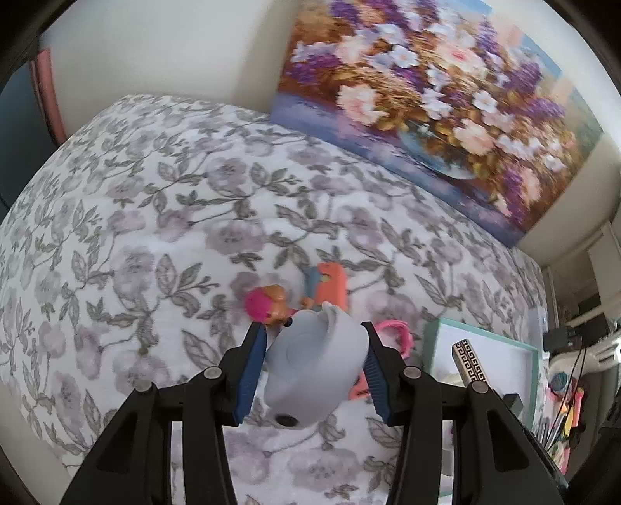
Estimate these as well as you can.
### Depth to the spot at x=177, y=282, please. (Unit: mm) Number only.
235

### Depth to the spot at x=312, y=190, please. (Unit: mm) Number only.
331

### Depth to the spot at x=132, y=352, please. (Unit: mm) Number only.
188

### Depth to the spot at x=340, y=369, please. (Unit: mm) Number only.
79

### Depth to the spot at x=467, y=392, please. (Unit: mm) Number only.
62

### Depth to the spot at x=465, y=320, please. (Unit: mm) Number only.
294

